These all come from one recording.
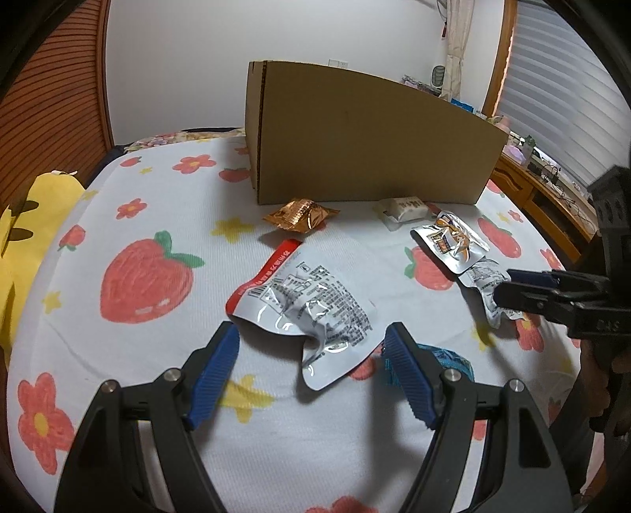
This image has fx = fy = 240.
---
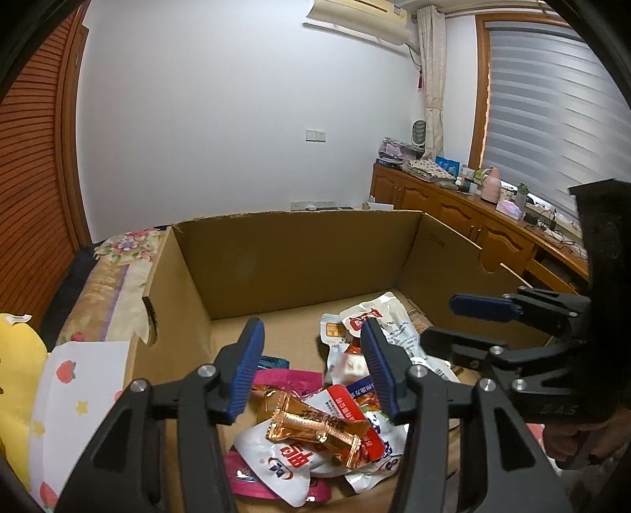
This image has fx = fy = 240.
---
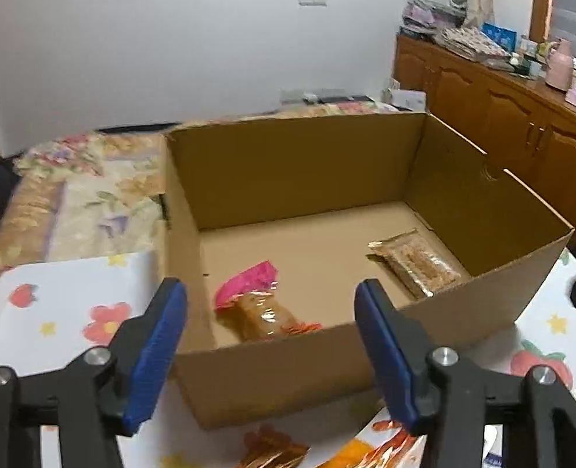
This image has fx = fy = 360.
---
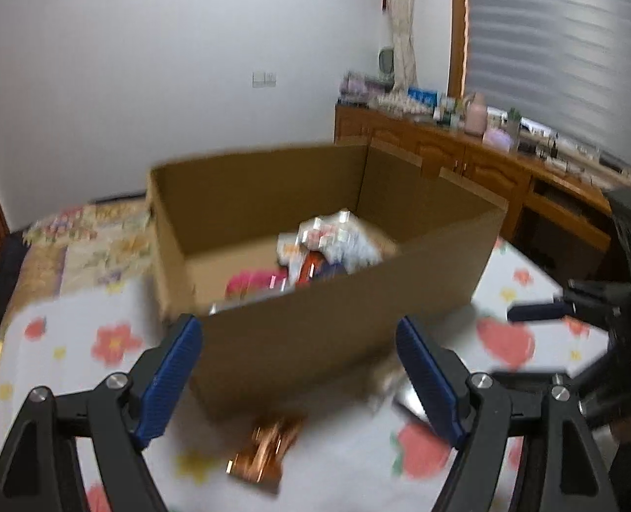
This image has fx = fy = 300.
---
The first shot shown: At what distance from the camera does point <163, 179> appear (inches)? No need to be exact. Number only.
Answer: 9
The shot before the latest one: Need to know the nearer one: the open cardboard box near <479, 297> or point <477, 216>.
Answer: open cardboard box near <479, 297>
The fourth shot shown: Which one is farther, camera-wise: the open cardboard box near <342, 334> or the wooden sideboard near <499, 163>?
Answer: wooden sideboard
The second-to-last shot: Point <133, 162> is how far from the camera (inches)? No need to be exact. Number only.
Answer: 39
